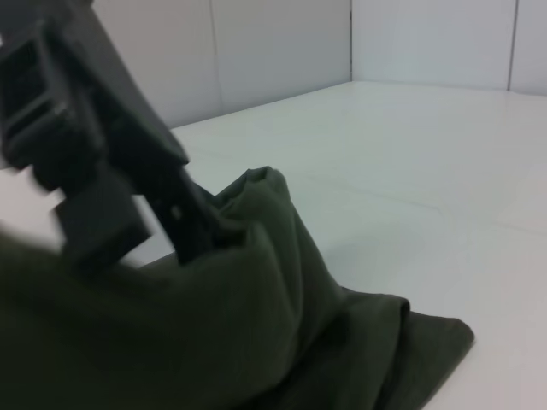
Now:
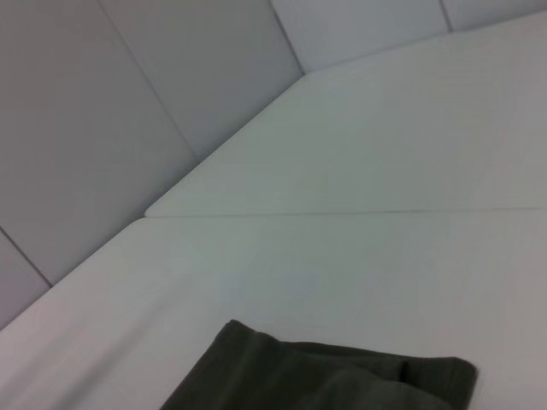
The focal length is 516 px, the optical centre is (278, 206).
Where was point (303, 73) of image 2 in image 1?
[351, 79]
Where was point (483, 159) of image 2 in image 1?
[519, 187]
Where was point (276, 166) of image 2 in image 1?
[303, 137]
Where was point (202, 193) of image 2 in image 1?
[220, 135]
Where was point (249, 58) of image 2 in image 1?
[309, 40]
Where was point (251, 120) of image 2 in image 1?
[288, 97]
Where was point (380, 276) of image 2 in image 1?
[390, 244]
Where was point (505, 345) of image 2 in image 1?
[509, 329]
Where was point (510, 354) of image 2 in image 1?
[513, 337]
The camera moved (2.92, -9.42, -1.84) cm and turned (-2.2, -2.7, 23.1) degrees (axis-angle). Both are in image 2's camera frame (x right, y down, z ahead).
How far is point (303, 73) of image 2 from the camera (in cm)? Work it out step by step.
Match in image 1: (351, 79)
Lens distortion: small
Corrected for the turn = (351, 79) rotated by (2.2, 2.7, -23.1) degrees = (315, 34)
Parallax in y = 34 − 73 = -39 px
Pixels from centre = 34 − 206 = -172 px
Depth = (focal length × move down − pixels from centre × move ahead) / parallax = (516 × (-9.42) − (-172) × (-1.84)) / (-39) = (-4860.72 − 316.48) / (-39) = -5177.2 / (-39) = 132.7 cm
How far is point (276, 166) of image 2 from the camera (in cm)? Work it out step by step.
Match in image 1: (303, 137)
Lens distortion: small
Corrected for the turn = (303, 137) rotated by (2.2, 2.7, -23.1) degrees = (294, 108)
Parallax in y = 108 − 166 = -58 px
Pixels from centre = 108 − 206 = -98 px
Depth = (focal length × move down − pixels from centre × move ahead) / parallax = (516 × (-9.42) − (-98) × (-1.84)) / (-58) = (-4860.72 − 180.32) / (-58) = -5041.04 / (-58) = 86.9 cm
